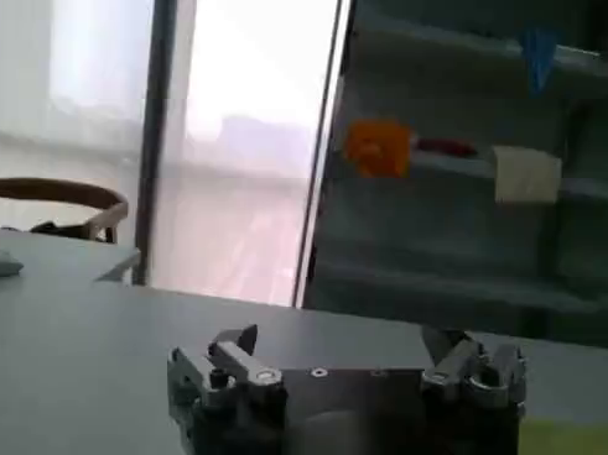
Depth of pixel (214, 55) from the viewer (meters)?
Roughly 1.69 m.
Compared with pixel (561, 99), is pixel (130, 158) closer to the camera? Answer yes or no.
No.
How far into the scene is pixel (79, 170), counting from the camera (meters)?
Roughly 1.79 m.
